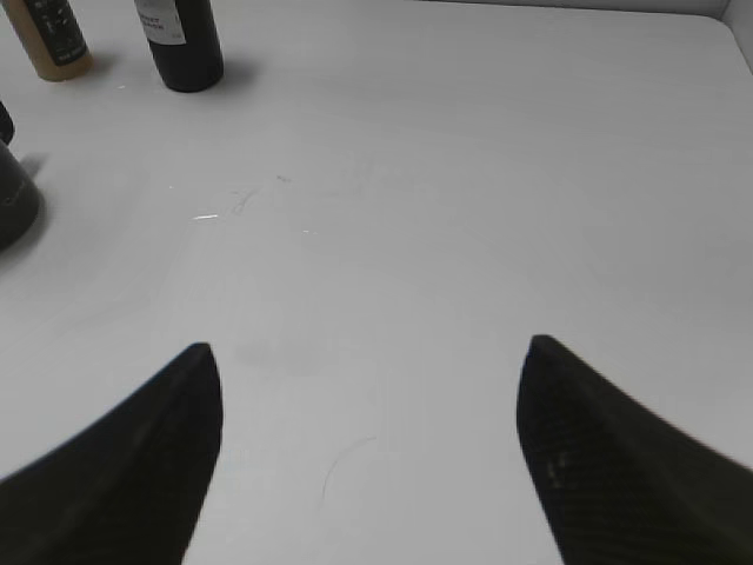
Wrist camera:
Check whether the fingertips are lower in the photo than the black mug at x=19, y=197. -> Yes.
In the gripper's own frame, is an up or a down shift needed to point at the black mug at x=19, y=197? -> Down.
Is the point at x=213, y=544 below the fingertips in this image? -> Yes.
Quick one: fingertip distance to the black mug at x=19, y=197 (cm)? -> Approximately 38.8 cm.
